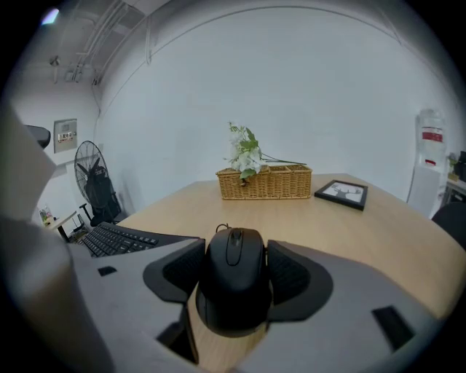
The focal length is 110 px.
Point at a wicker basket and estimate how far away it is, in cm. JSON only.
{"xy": [275, 181], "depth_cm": 31.5}
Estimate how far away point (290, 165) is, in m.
0.396
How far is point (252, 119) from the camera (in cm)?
55.3
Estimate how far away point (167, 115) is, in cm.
67.9
